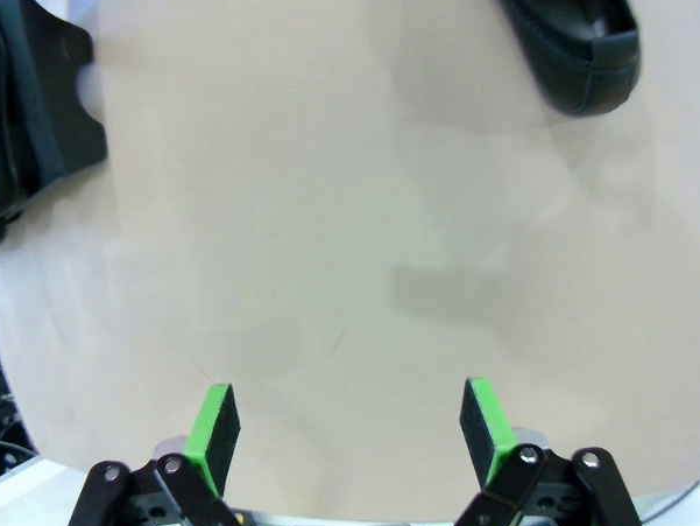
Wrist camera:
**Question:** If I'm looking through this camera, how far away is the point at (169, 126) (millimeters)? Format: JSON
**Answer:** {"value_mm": 345}

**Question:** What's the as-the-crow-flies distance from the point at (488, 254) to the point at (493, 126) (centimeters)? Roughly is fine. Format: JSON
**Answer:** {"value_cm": 9}

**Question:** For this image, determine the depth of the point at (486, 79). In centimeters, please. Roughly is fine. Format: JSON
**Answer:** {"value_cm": 25}

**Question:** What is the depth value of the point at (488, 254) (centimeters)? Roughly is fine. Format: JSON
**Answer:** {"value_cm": 27}

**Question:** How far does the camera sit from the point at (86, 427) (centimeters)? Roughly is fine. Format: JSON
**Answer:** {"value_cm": 48}

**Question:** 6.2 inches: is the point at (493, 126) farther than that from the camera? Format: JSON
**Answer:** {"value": true}

